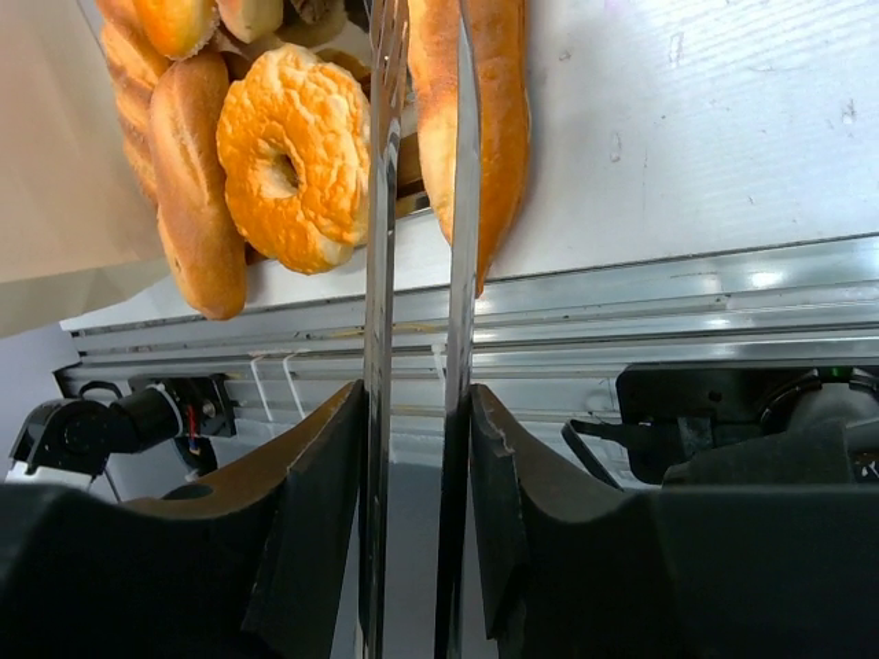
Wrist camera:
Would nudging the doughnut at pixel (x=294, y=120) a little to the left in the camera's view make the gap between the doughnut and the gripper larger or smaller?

Larger

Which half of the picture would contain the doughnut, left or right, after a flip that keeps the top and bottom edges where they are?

Right

